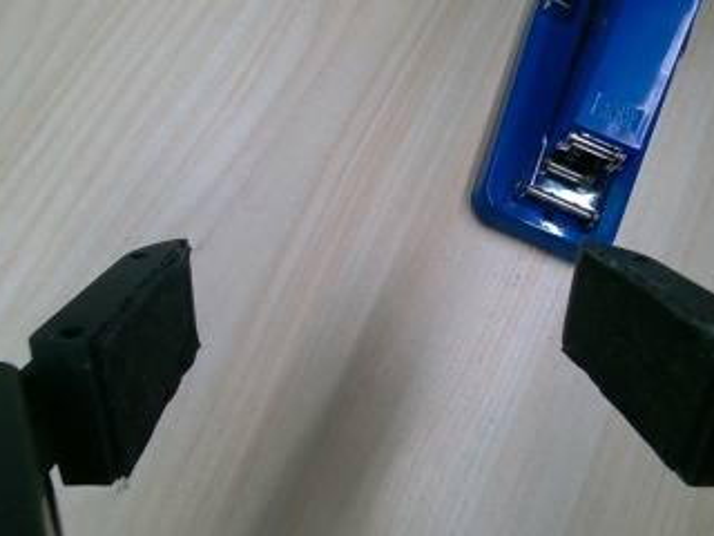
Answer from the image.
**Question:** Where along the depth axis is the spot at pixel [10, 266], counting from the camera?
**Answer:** ~15.2 cm.

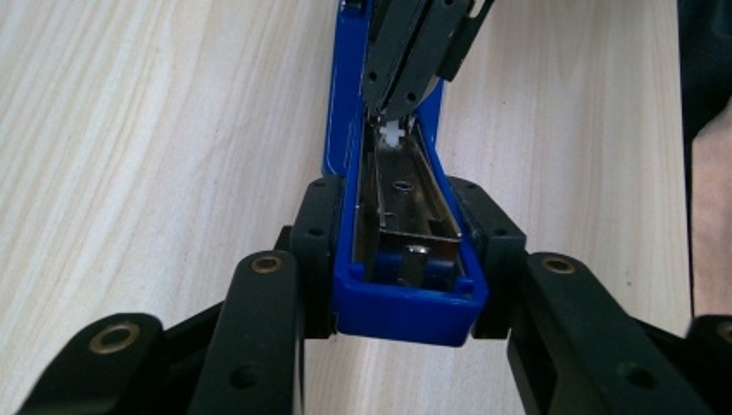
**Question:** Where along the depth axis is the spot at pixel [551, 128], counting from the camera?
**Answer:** ~18.8 cm.

